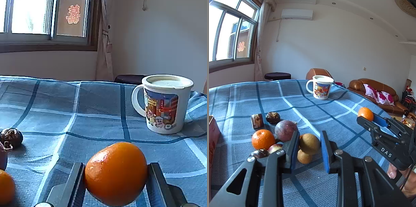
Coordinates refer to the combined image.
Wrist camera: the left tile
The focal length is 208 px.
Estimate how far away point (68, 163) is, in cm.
25.5
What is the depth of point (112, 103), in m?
0.461
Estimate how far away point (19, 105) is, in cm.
43.2
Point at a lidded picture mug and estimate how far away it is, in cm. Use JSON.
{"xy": [164, 105], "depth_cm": 35.9}
